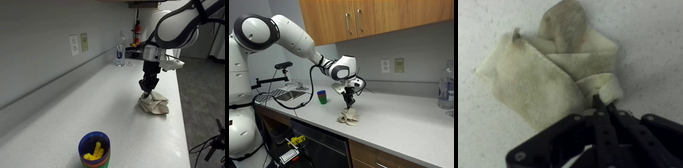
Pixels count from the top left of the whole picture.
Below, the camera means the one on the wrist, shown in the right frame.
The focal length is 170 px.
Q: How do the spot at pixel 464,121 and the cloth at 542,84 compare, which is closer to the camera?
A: The cloth at 542,84.
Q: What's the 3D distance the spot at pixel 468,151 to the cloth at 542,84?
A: Approx. 14.1 centimetres.
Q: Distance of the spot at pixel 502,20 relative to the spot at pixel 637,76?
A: Approx. 18.3 centimetres.
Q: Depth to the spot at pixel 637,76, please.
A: Approx. 23.4 centimetres.
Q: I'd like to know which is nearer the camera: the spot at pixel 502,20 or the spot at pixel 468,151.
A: The spot at pixel 502,20.
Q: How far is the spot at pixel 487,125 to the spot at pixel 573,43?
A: Approx. 14.8 centimetres.
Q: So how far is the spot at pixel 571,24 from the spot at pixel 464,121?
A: Approx. 17.3 centimetres.
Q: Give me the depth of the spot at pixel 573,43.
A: Approx. 18.6 centimetres.
